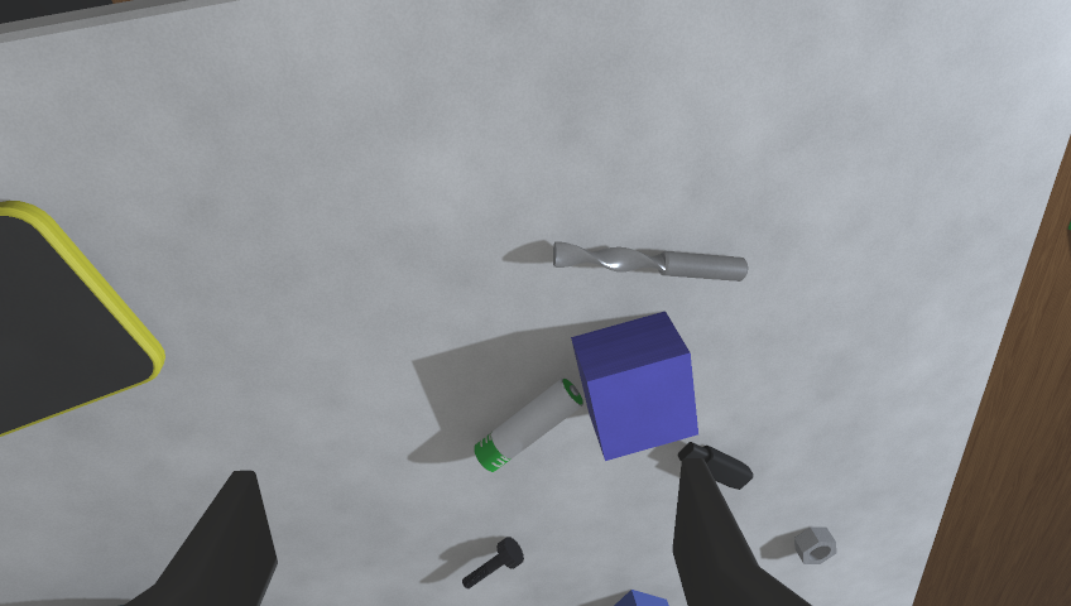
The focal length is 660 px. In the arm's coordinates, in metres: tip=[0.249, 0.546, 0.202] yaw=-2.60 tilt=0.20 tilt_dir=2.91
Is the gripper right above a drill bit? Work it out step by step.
Drill bit: at (661, 261)
Spot straight below the gripper: (439, 211)
Error right in the image: about 0.080 m
Error up in the image: about -0.025 m
Image right, in the arm's axes = (cos(yaw), sin(yaw)) = (cos(-2.60), sin(-2.60)) = (-0.857, -0.516)
Image up, in the arm's axes = (-sin(yaw), cos(yaw)) = (0.516, -0.857)
Move = error right * image right + error up * image up = 0.080 * (-0.857, -0.516) + (-0.025) * (0.516, -0.857) = (-0.081, -0.020) m
Goal = tip + move = (0.249, 0.546) + (-0.081, -0.020) = (0.168, 0.526) m
Distance to move = sqrt((-0.081)^2 + (-0.020)^2) = 0.083 m
Lined up (within 0.02 m)? 0.083 >= 0.02, so no
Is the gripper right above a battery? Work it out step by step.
Battery: at (528, 424)
Spot straight below the gripper: (439, 211)
Error right in the image: about 0.028 m
Error up in the image: about -0.093 m
Image right, in the arm's axes = (cos(yaw), sin(yaw)) = (cos(-2.60), sin(-2.60)) = (-0.857, -0.516)
Image up, in the arm's axes = (-sin(yaw), cos(yaw)) = (0.516, -0.857)
Move = error right * image right + error up * image up = 0.028 * (-0.857, -0.516) + (-0.093) * (0.516, -0.857) = (-0.072, 0.065) m
Goal = tip + move = (0.249, 0.546) + (-0.072, 0.065) = (0.177, 0.611) m
Distance to move = sqrt((-0.072)^2 + 0.065^2) = 0.097 m
Lined up (within 0.02 m)? 0.097 >= 0.02, so no
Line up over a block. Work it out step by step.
Block: at (637, 384)
Spot straight below the gripper: (439, 211)
Error right in the image: about 0.068 m
Error up in the image: about -0.064 m
Image right, in the arm's axes = (cos(yaw), sin(yaw)) = (cos(-2.60), sin(-2.60)) = (-0.857, -0.516)
Image up, in the arm's axes = (-sin(yaw), cos(yaw)) = (0.516, -0.857)
Move = error right * image right + error up * image up = 0.068 * (-0.857, -0.516) + (-0.064) * (0.516, -0.857) = (-0.091, 0.020) m
Goal = tip + move = (0.249, 0.546) + (-0.091, 0.020) = (0.158, 0.566) m
Distance to move = sqrt((-0.091)^2 + 0.020^2) = 0.093 m
Lined up already (within 0.02 m)? 0.093 >= 0.02, so no
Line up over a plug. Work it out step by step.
Plug: at (719, 465)
Spot straight below the gripper: (439, 211)
Error right in the image: about 0.120 m
Error up in the image: about -0.139 m
Image right, in the arm's axes = (cos(yaw), sin(yaw)) = (cos(-2.60), sin(-2.60)) = (-0.857, -0.516)
Image up, in the arm's axes = (-sin(yaw), cos(yaw)) = (0.516, -0.857)
Move = error right * image right + error up * image up = 0.120 * (-0.857, -0.516) + (-0.139) * (0.516, -0.857) = (-0.175, 0.057) m
Goal = tip + move = (0.249, 0.546) + (-0.175, 0.057) = (0.074, 0.603) m
Distance to move = sqrt((-0.175)^2 + 0.057^2) = 0.184 m
Lined up already (within 0.02 m)? 0.184 >= 0.02, so no
